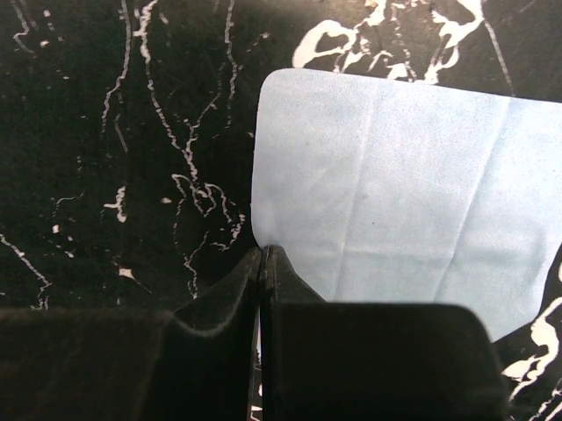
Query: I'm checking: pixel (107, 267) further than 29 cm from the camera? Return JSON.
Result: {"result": false}
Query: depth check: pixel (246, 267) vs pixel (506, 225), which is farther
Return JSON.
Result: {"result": "pixel (506, 225)"}
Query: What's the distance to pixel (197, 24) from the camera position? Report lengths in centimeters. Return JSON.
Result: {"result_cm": 11.1}
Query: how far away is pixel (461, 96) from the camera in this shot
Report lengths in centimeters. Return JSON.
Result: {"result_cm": 12.3}
